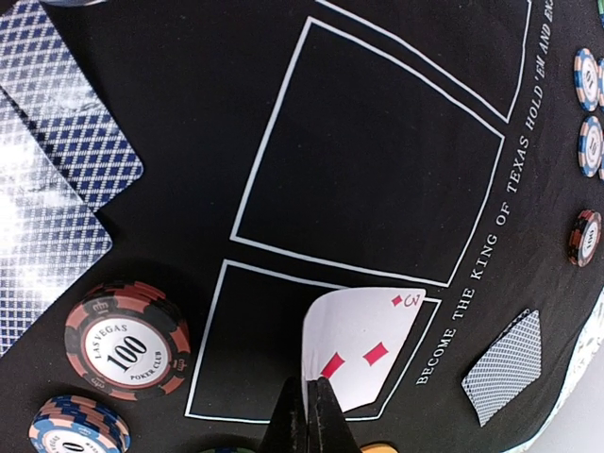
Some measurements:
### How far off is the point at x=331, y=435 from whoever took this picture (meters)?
0.061 metres.

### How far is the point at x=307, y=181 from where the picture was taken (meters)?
0.095 metres.

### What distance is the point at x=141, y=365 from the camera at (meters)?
0.082 metres.

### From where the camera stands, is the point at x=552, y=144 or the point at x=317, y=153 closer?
The point at x=317, y=153.

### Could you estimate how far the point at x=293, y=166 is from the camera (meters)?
0.093 metres.

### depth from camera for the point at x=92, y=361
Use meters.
0.077 metres.

